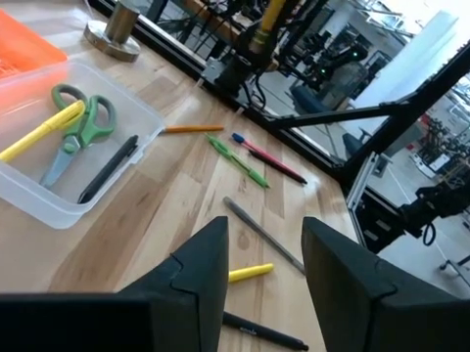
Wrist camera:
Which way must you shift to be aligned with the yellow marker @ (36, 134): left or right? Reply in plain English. Left, I think.
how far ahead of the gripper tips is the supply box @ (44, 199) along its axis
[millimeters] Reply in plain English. 112 millimeters from the fingertips.
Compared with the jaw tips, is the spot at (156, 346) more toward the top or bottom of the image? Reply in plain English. The spot at (156, 346) is nearer the bottom of the image than the jaw tips.
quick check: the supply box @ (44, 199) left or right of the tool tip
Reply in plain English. From what I can see, left.
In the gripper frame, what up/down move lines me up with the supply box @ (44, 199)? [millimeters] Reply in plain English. It's 37 millimeters down in the gripper's frame.
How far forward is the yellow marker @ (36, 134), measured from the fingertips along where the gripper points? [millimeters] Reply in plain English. About 192 millimeters, forward only.
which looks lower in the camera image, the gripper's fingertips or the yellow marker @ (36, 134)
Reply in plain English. In the camera image, the gripper's fingertips appear lower than the yellow marker @ (36, 134).
